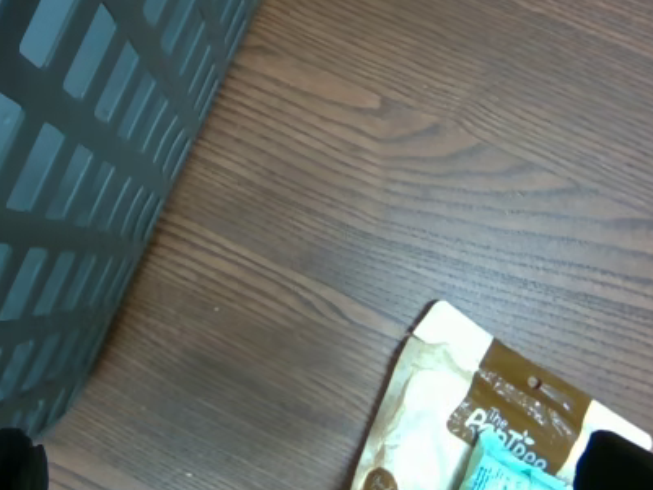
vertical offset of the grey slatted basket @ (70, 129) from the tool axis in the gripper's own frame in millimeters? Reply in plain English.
From the hand camera's perspective, the grey slatted basket is offset from the gripper centerline by 40 mm up.
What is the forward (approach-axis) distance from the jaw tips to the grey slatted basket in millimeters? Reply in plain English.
The axial distance from the jaws to the grey slatted basket is 99 mm.
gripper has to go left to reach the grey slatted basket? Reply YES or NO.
YES.
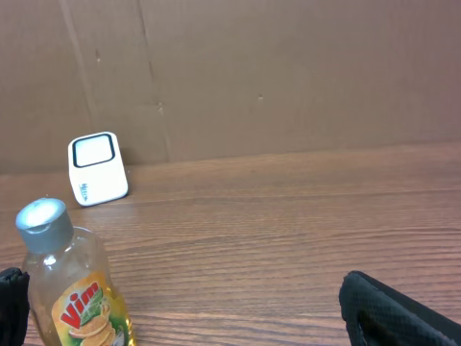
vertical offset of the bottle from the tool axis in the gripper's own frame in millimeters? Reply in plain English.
From the hand camera's perspective, the bottle is offset from the gripper centerline by 103 mm down.
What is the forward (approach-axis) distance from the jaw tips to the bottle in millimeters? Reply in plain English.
The axial distance from the jaws to the bottle is 83 mm.
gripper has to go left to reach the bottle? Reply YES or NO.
YES.
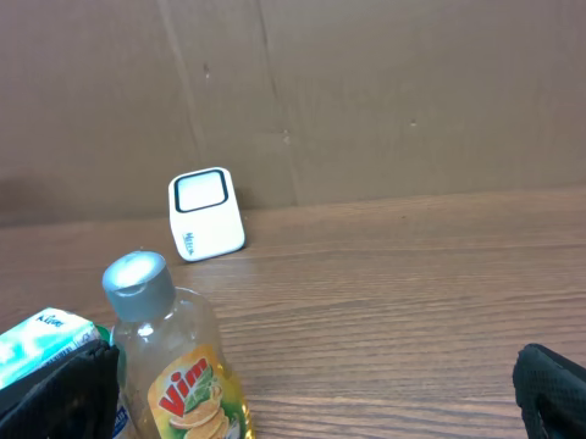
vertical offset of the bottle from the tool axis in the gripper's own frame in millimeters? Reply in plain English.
From the hand camera's perspective, the bottle is offset from the gripper centerline by 110 mm down.
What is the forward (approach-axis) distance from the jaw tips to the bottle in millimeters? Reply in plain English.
The axial distance from the jaws to the bottle is 82 mm.
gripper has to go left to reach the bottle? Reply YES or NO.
YES.
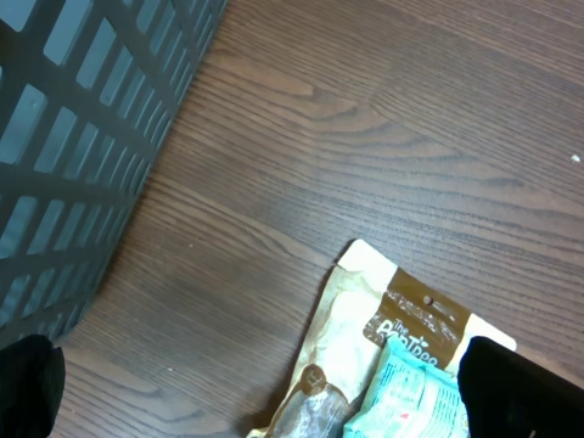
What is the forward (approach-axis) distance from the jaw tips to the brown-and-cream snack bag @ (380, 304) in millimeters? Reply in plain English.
The axial distance from the jaws to the brown-and-cream snack bag is 178 mm.
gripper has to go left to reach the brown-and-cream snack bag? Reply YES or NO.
NO.
